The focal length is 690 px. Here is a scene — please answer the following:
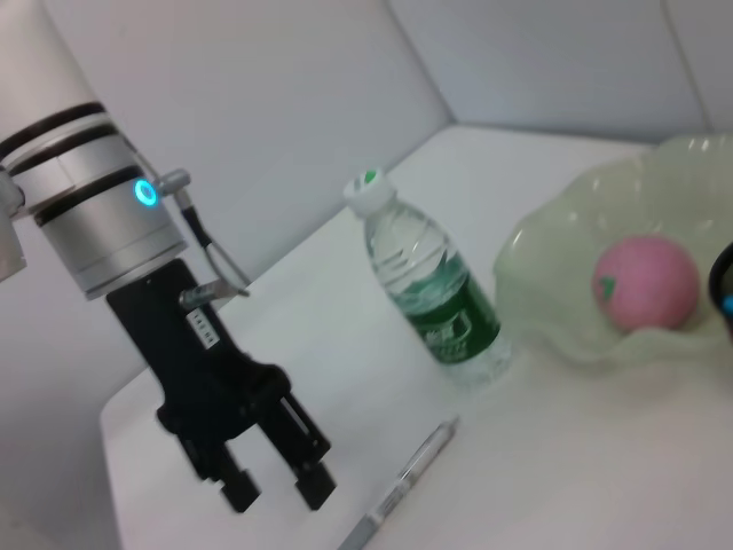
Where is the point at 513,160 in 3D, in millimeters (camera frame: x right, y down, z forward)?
(153, -128, 762)

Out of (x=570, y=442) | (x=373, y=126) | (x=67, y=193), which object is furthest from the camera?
(x=373, y=126)

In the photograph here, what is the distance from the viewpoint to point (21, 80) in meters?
0.35

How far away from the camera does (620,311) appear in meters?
0.45

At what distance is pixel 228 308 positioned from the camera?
87.2 centimetres

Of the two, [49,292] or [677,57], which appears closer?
[677,57]

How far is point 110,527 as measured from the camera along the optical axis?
89.7 cm

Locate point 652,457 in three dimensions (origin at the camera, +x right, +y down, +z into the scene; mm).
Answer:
(156, 101, 392)

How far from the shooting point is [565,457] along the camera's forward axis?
16.67 inches

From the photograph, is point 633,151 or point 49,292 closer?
point 633,151

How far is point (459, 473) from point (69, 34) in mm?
612

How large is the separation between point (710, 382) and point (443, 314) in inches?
6.56

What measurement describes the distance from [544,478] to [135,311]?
0.848 ft

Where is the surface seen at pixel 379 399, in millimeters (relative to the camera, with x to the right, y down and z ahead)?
(4, 99, 564)

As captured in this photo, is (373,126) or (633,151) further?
(373,126)

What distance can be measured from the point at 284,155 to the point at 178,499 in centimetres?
44.1

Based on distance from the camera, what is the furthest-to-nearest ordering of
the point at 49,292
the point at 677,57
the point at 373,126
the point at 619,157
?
the point at 373,126
the point at 49,292
the point at 619,157
the point at 677,57

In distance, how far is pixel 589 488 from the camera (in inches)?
15.68

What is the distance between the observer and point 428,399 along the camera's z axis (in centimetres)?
53.2

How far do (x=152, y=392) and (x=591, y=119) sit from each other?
0.56 meters

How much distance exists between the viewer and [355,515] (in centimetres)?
48.0

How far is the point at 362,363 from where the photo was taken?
617 mm

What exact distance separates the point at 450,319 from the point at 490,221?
23.6 centimetres
